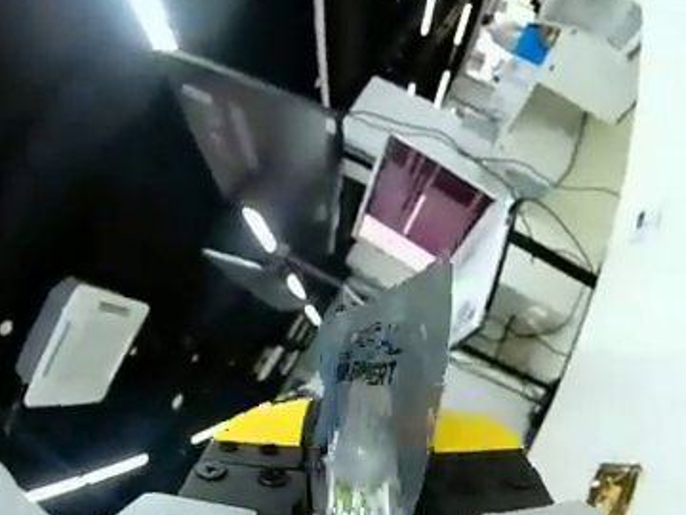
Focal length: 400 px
Let me know the depth of pixel (100,229). In metres, please. No need to be exact. 2.3 metres
Find the distance between pixel (671,159) and the camera. In metres, please. No need to be exact. 0.4 metres
how far away is pixel (585,350) from the camera in this shot
In metres, please. No need to be exact. 0.4 metres
What is the direct line distance between pixel (134,420) and pixel (100,100), in metres? No need to be exact. 3.4 metres
Let me know the depth of pixel (134,420). In metres, please. No need to be exact. 3.7 metres
What depth would a depth sensor at the camera report for pixel (100,100), in metres? No need to be exact. 1.8 metres
Work out how far pixel (383,168) is from the camera's viewpoint. In metres, please. No need to be exact. 0.7 metres
